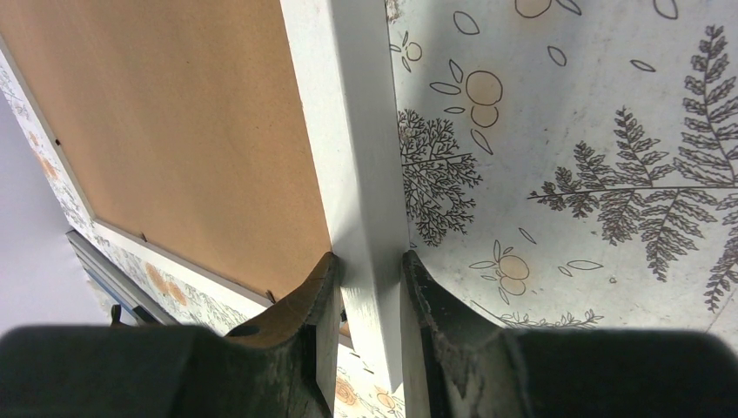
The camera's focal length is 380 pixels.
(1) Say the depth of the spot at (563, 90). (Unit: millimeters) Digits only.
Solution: 95
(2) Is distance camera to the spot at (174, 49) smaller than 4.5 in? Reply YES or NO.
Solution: NO
